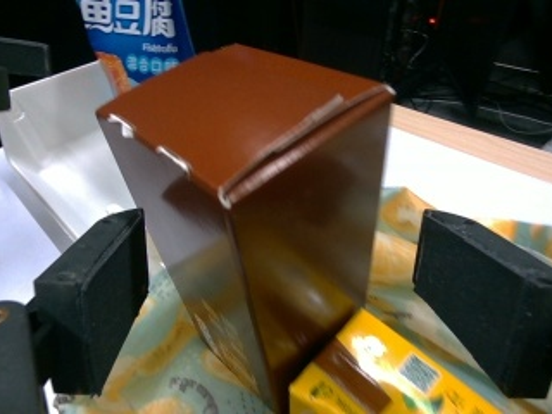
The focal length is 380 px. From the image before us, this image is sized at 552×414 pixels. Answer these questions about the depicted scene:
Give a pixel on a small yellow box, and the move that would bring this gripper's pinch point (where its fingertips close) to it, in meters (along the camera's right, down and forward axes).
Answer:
[375,375], offset (0.030, 0.045, 0.004)

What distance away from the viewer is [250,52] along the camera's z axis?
0.351ft

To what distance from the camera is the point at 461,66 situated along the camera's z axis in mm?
1676

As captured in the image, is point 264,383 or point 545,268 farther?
point 264,383

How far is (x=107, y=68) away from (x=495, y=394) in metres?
0.420

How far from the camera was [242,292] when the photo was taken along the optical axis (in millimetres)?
83

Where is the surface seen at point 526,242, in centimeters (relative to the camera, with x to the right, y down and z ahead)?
(13.8, 2.0, 21.6)

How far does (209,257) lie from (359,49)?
1612mm

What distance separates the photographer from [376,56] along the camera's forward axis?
1.524 metres

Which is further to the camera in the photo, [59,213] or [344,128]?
[59,213]

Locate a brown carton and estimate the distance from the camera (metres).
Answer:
[271, 216], 0.074 metres

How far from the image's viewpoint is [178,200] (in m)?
0.081

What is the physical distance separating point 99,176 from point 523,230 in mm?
370

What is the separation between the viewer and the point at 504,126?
1.661 m

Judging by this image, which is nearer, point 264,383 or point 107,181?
point 264,383

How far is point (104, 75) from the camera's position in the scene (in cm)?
42.7

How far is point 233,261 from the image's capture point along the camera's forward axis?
0.076m

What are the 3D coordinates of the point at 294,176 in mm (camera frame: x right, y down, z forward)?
(3, -6, 73)

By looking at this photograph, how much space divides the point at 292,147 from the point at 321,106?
1.3cm
